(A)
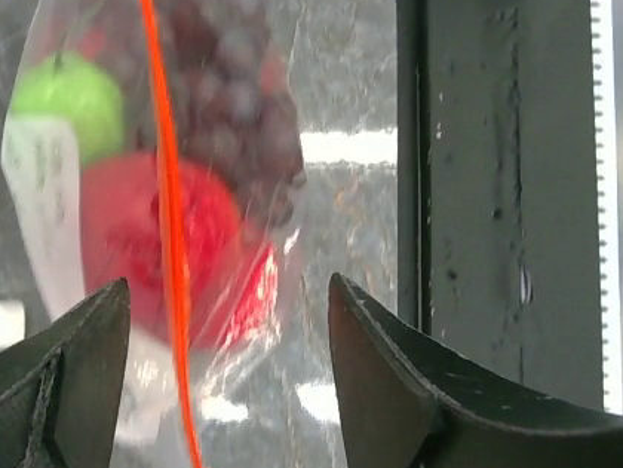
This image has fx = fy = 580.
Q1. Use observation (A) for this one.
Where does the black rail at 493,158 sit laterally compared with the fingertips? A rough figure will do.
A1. Roughly 7 inches to the right.

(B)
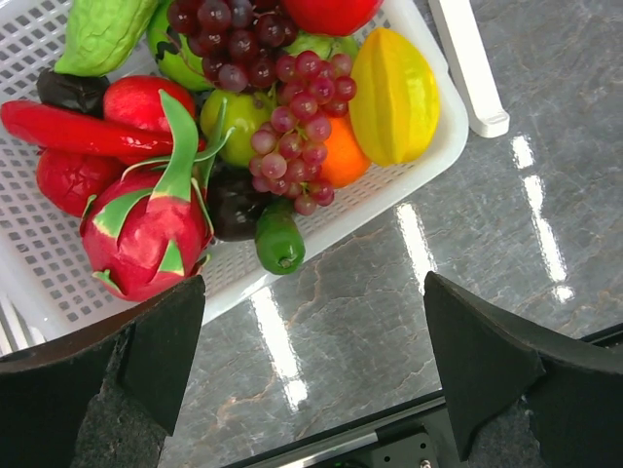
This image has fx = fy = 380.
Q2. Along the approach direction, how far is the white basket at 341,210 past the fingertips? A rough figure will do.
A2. 5 inches more.

